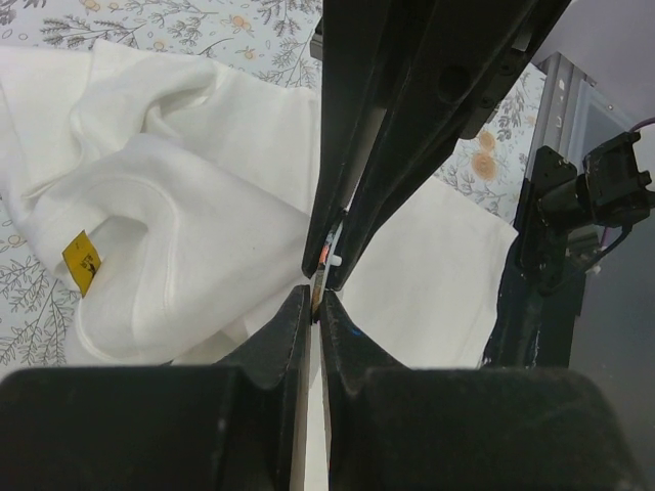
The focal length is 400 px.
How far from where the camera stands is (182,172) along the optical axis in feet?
0.707

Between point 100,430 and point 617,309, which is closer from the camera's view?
point 100,430

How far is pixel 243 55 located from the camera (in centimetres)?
42.2

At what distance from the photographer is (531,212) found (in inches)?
20.23

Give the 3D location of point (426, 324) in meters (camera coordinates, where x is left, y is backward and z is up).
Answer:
(-0.111, -0.417, -0.078)

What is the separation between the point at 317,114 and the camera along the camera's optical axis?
43.0cm

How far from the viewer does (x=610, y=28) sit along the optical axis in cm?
58.2

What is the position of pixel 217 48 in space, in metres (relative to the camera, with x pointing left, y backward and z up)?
(0.106, -0.413, 0.208)

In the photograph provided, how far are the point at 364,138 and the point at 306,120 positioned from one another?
0.315 meters

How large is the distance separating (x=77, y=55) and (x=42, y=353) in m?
0.251

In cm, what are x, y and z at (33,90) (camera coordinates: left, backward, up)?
(24.0, -33.2, 13.3)

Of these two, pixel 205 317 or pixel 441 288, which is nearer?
pixel 205 317

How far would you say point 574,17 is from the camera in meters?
0.586

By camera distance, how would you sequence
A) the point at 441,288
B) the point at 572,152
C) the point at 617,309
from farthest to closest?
the point at 572,152
the point at 617,309
the point at 441,288

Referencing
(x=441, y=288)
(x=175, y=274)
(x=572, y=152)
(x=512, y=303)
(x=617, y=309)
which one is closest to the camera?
(x=175, y=274)

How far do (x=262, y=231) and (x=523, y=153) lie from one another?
49.6 centimetres

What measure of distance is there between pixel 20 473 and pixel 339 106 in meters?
0.109

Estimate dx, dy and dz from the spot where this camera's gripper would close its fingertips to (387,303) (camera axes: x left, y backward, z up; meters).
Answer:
(-0.070, -0.258, -0.037)

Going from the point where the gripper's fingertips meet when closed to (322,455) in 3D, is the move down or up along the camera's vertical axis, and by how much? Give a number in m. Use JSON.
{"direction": "down", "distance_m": 0.160}

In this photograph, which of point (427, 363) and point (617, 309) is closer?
point (427, 363)

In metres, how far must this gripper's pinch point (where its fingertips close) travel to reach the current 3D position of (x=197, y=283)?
0.073

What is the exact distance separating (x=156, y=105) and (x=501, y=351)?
43.4cm

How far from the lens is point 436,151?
153mm

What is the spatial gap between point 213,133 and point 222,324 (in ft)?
0.785

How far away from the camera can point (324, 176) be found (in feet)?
0.422

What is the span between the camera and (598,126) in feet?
2.086

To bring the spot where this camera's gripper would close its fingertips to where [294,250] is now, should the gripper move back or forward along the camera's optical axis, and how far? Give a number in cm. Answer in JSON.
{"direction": "forward", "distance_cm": 2.4}
